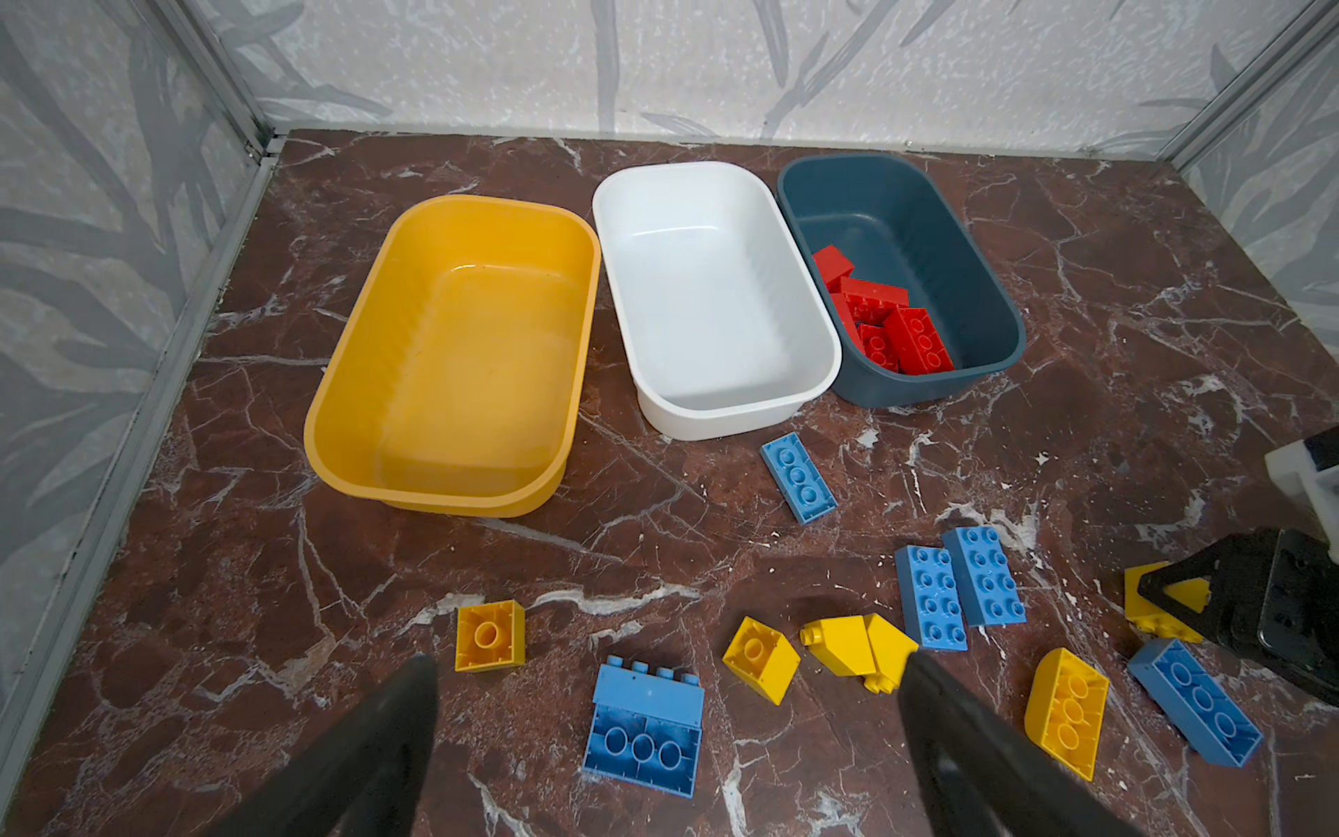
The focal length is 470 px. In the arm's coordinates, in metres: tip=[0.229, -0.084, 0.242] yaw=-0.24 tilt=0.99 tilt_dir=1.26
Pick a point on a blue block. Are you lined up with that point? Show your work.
Blue block: at (792, 469)
Going straight down, the gripper lands at: (622, 698)
Error right in the image ~ 0.128 m
Error up in the image ~ 0.147 m
Image right, in the arm's axes = (cos(yaw), sin(yaw)) = (cos(-0.24), sin(-0.24)) = (0.971, -0.238)
Image up, in the arm's axes = (-sin(yaw), cos(yaw)) = (0.238, 0.971)
Move = error right * image right + error up * image up = 0.128 * (0.971, -0.238) + 0.147 * (0.238, 0.971) = (0.159, 0.112) m
New position = tip + move = (0.229, -0.084) + (0.159, 0.112) = (0.388, 0.028) m
Distance to move = sqrt(0.159**2 + 0.112**2) = 0.194 m
Lined up (within 0.02 m)? 0.194 >= 0.02, so no
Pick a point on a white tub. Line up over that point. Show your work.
White tub: at (732, 347)
Going straight down, the gripper lands at: (622, 698)
Error right in the image ~ 0.090 m
Error up in the image ~ 0.259 m
Image right, in the arm's axes = (cos(yaw), sin(yaw)) = (cos(-0.24), sin(-0.24)) = (0.971, -0.238)
Image up, in the arm's axes = (-sin(yaw), cos(yaw)) = (0.238, 0.971)
Move = error right * image right + error up * image up = 0.090 * (0.971, -0.238) + 0.259 * (0.238, 0.971) = (0.149, 0.230) m
New position = tip + move = (0.229, -0.084) + (0.149, 0.230) = (0.378, 0.146) m
Distance to move = sqrt(0.149**2 + 0.230**2) = 0.274 m
Lined up already (within 0.02 m)? 0.274 >= 0.02, so no
